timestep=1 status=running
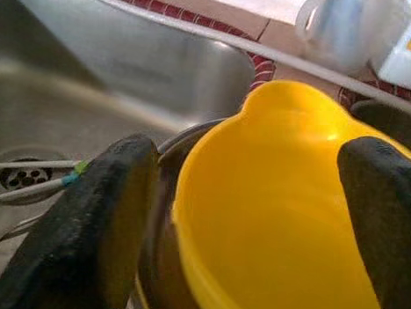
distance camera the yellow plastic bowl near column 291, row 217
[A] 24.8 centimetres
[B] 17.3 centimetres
[B]
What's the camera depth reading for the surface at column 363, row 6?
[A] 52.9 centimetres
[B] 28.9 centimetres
[B]
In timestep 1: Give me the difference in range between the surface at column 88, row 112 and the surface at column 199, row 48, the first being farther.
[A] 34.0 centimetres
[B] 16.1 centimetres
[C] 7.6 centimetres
[C]
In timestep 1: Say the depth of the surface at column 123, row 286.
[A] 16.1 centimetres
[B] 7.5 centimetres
[B]
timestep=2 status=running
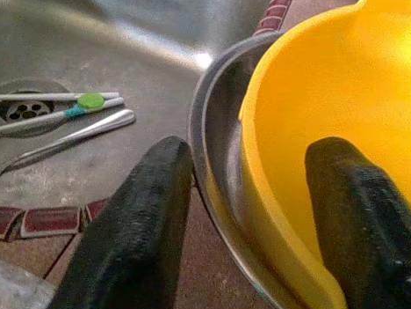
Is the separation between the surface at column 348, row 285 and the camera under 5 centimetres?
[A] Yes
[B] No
[B]
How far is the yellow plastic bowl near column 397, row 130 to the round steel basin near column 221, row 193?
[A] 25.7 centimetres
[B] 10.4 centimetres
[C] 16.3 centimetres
[B]
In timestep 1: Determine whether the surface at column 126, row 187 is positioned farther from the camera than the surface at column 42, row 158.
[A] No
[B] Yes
[A]
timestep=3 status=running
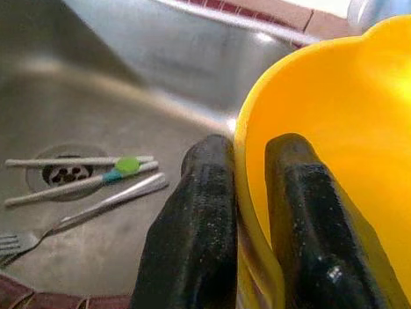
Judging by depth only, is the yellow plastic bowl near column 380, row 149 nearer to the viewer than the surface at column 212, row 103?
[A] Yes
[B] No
[A]
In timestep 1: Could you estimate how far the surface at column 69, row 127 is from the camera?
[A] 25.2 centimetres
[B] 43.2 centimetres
[B]
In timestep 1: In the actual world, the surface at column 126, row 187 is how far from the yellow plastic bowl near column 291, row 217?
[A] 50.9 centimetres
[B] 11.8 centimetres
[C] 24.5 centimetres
[B]
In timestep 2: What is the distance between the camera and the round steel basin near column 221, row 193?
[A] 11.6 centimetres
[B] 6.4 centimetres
[A]
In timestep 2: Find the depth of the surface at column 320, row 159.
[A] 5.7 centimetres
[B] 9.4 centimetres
[B]
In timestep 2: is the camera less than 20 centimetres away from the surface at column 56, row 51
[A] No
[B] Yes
[A]
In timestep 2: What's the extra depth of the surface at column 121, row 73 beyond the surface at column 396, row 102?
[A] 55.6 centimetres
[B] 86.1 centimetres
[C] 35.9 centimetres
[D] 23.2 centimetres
[D]
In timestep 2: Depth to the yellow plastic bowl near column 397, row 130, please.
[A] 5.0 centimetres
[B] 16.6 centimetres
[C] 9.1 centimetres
[B]
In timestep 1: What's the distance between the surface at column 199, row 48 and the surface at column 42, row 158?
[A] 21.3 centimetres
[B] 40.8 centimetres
[A]
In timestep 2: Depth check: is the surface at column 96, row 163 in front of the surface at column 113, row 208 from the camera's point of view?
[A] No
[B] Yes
[A]
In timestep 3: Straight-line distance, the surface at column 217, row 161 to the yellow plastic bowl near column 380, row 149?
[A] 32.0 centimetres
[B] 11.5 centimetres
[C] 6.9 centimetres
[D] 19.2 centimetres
[B]
